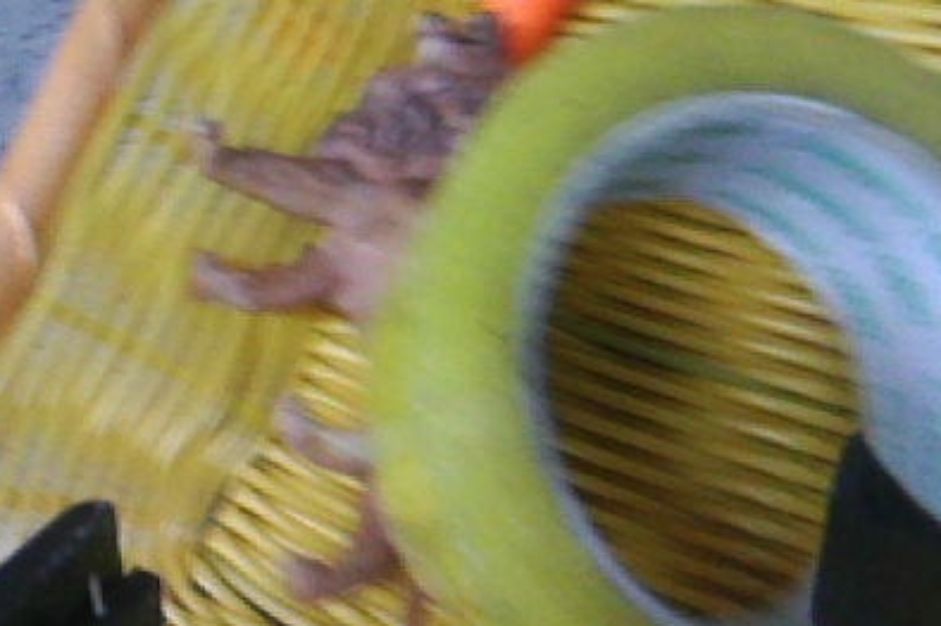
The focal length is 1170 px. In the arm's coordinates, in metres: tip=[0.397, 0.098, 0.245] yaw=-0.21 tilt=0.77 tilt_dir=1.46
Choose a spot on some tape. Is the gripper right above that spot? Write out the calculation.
Tape: at (489, 429)
Spot straight below the gripper: (517, 623)
Gap right in the image ≈ -0.003 m
Gap up in the image ≈ 0.024 m
Image right, in the arm's axes = (cos(yaw), sin(yaw)) = (cos(-0.21), sin(-0.21)) = (0.978, -0.208)
Image up, in the arm's axes = (-sin(yaw), cos(yaw)) = (0.208, 0.978)
Move = gap right × image right + gap up × image up = -0.003 × (0.978, -0.208) + 0.024 × (0.208, 0.978) = (0.002, 0.024) m
Goal = tip + move = (0.397, 0.098) + (0.002, 0.024) = (0.399, 0.122) m
Distance to move = √(0.002² + 0.024²) = 0.024 m
Lined up (within 0.02 m)? 0.024 ≥ 0.02, so no
